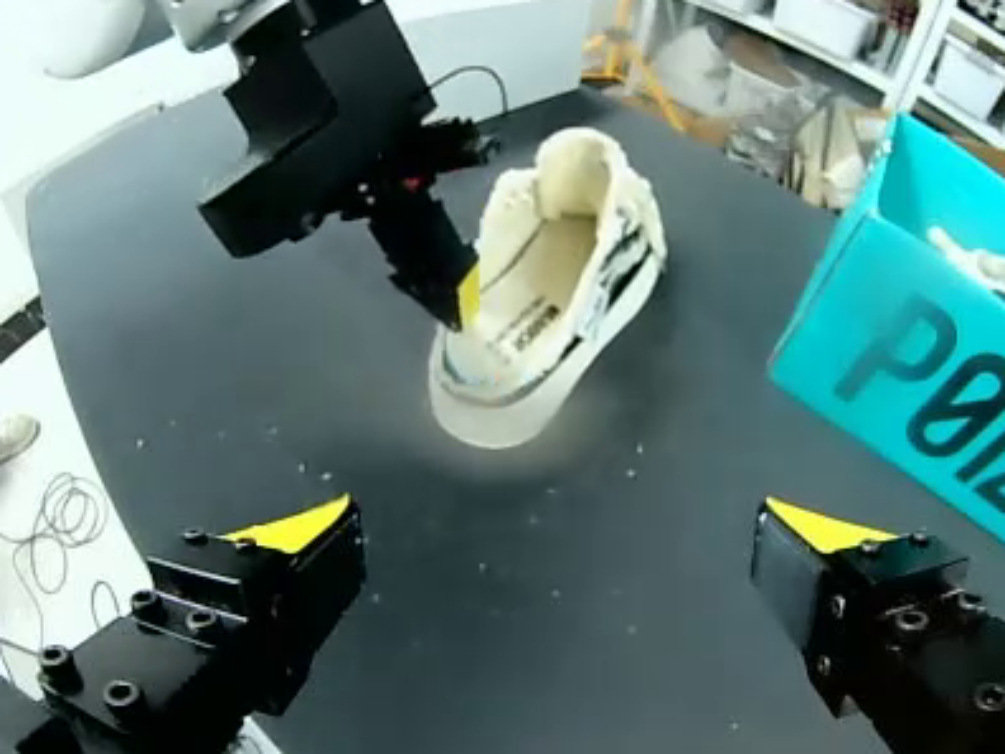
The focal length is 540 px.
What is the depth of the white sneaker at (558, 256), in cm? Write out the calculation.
True size ≈ 18.5 cm
Opposite edges: (434, 412), (630, 166)
Apparent size = √((630 − 434)² + (412 − 166)²) = 315 px
Depth = focal length × true size ÷ apparent size = 540 × 18.5 ÷ 315 = 31.7 cm
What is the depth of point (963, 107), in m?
1.477
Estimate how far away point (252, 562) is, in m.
0.069
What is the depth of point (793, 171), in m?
1.627
